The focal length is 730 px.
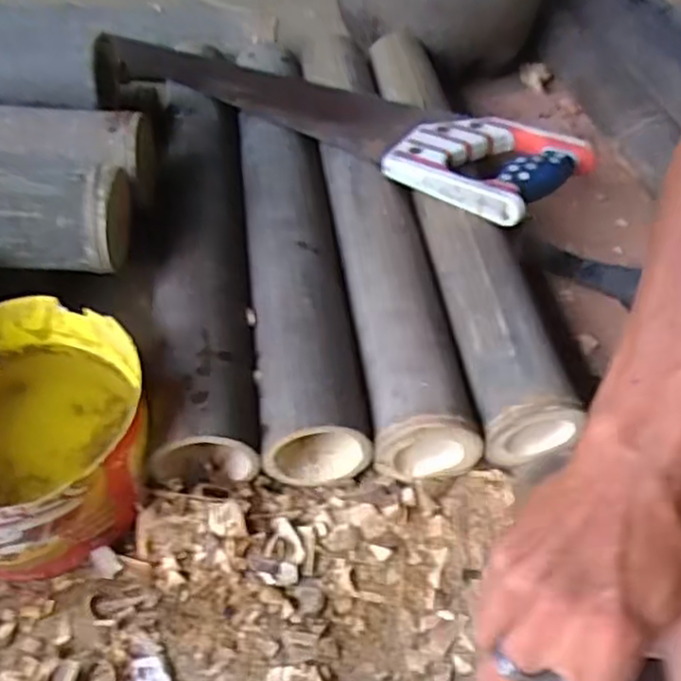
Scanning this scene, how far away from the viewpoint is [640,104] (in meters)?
0.724

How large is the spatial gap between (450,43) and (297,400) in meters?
0.544

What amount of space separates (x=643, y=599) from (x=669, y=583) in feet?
0.045

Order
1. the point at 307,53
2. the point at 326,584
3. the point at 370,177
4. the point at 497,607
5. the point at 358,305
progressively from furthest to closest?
the point at 307,53 → the point at 370,177 → the point at 358,305 → the point at 326,584 → the point at 497,607

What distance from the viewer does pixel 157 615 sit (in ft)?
1.468

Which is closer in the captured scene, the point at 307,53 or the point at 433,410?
the point at 433,410

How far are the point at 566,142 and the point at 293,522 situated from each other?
39.7 centimetres

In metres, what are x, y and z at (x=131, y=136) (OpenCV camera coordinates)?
(-0.156, -0.153, 0.545)

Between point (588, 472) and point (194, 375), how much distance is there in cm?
26.0

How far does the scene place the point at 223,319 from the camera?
0.516 m

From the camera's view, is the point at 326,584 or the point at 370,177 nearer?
the point at 326,584

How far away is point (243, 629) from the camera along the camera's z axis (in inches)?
17.26

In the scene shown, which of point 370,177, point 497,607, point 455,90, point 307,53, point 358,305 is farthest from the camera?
point 455,90

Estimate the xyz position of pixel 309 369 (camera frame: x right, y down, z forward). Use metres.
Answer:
(-0.020, 0.019, 0.479)

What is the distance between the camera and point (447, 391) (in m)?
0.483

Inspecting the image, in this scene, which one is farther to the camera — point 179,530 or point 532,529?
point 179,530

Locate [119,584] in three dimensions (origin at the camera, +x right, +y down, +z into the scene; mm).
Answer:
(-138, 153, 456)

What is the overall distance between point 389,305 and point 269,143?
0.225 meters

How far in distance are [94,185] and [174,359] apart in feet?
0.433

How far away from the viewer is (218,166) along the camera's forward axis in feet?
2.045

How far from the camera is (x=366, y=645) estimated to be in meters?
0.443

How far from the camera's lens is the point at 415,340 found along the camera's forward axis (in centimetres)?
50.9

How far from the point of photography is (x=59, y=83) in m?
0.586
